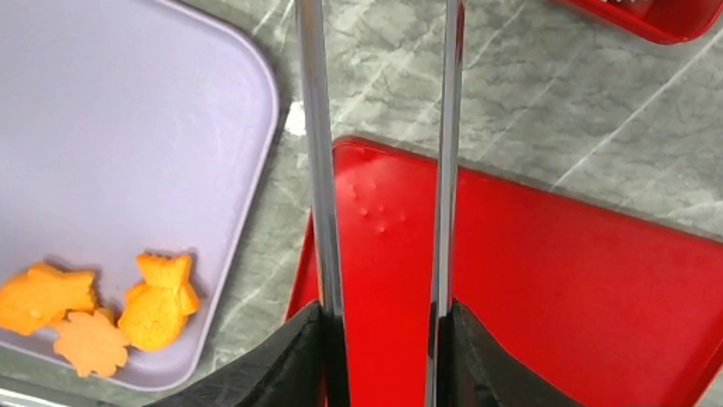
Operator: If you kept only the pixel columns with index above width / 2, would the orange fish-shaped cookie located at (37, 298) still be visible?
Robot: no
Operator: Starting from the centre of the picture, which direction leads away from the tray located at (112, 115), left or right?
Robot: right
